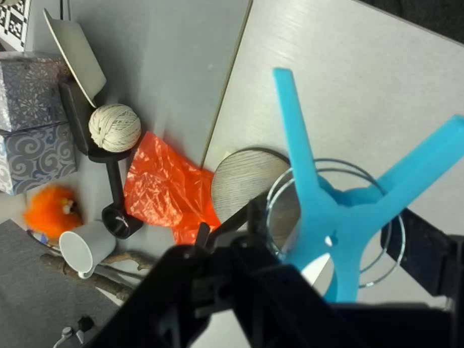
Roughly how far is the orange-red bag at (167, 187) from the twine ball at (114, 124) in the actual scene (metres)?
roughly 0.133 metres
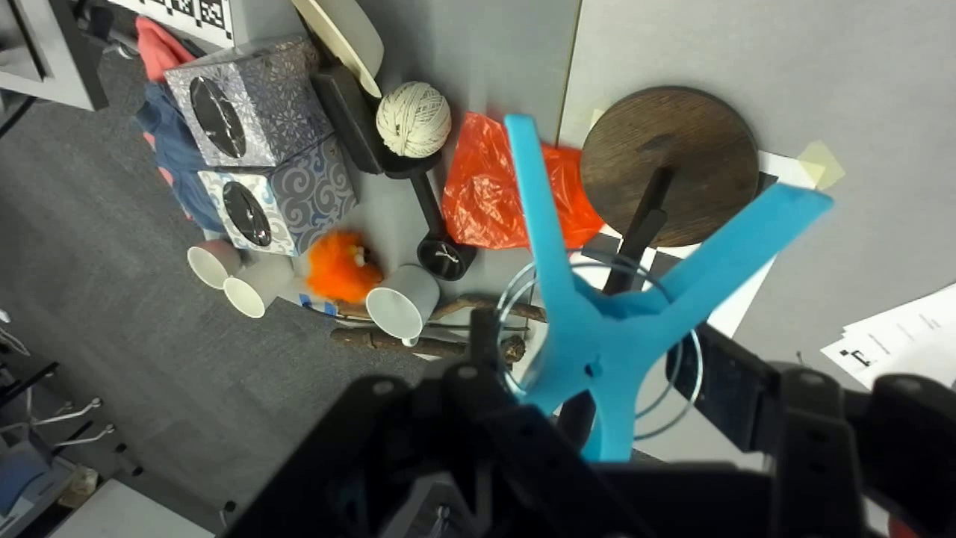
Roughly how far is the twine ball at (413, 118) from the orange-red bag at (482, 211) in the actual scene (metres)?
roughly 0.139 metres
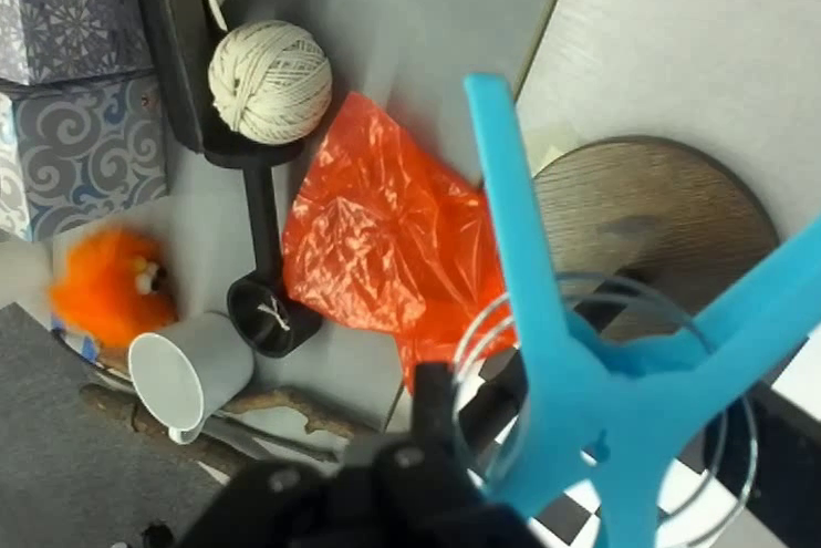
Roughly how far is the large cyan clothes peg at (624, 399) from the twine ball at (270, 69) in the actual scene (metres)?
roughly 0.427 metres
